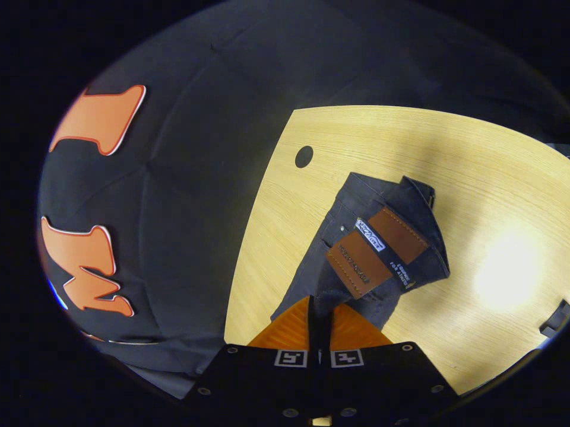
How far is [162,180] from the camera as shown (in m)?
0.337

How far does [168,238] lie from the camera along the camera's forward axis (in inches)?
15.78

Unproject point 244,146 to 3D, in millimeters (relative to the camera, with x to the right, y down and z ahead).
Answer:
(-101, -179, 417)

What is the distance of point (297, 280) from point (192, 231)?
0.290 meters

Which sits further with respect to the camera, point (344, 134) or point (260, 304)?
point (260, 304)

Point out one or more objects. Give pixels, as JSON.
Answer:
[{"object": "waist", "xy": [379, 245]}]

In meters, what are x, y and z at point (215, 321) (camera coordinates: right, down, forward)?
(-0.312, 0.496, 0.632)

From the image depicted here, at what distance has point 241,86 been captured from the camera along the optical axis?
1.063 feet

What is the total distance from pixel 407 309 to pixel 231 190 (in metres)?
0.452

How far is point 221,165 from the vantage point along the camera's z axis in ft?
1.340

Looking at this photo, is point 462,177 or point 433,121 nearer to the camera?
point 462,177

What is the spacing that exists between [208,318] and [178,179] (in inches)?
23.89

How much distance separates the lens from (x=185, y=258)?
456 millimetres

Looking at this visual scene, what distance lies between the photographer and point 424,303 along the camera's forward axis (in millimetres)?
158

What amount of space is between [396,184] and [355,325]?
20.8 cm

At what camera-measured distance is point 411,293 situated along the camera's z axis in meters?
0.177

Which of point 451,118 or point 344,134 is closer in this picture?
point 451,118

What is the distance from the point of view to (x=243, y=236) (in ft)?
1.809
